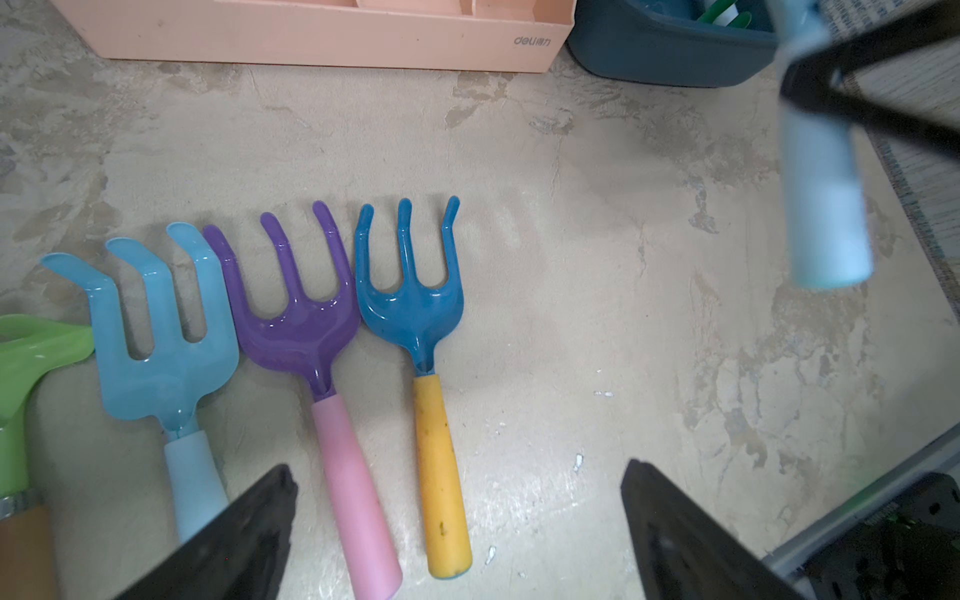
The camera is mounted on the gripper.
Horizontally, the yellow handle at pixel x=445, y=517 falls on this side of the gripper in the photo: left
The gripper backs away from the pink handle at pixel x=365, y=540 by moving to the right.
